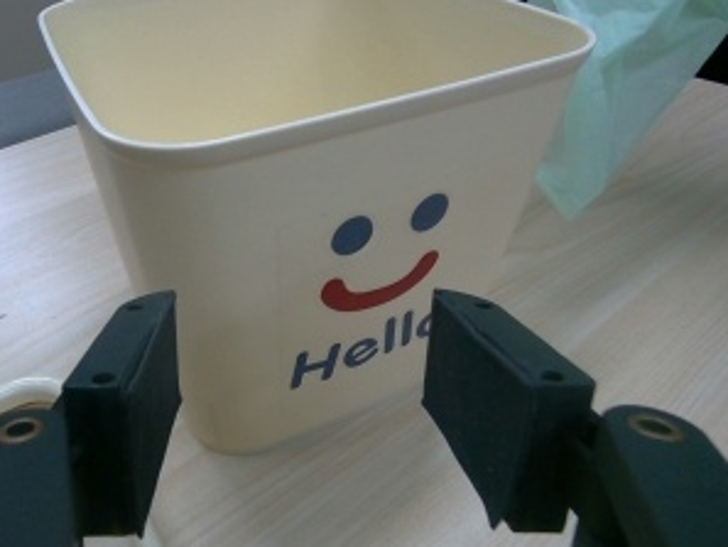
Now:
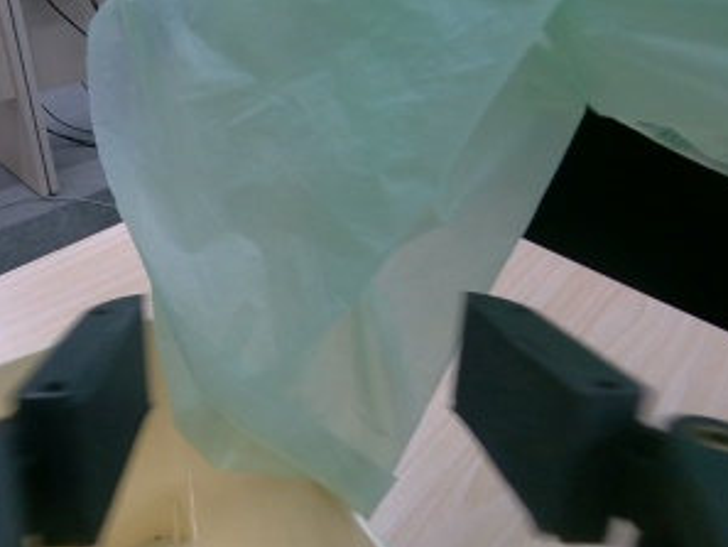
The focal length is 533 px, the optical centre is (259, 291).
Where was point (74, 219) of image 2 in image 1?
hidden
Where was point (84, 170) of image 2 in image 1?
hidden
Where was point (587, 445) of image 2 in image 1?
on the gripper
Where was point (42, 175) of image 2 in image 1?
hidden
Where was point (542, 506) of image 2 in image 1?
on the gripper
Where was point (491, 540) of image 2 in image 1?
[592, 224]
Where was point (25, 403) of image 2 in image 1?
on the gripper
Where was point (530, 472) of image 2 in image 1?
on the gripper
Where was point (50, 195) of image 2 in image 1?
hidden
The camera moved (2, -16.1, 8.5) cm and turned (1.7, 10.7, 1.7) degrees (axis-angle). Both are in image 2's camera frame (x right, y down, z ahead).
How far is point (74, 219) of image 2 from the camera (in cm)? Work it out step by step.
Match in image 1: hidden, so can't triangulate
Estimated depth: about 156.9 cm
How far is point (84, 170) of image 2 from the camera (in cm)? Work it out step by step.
Match in image 1: hidden, so can't triangulate
Estimated depth: about 178.2 cm
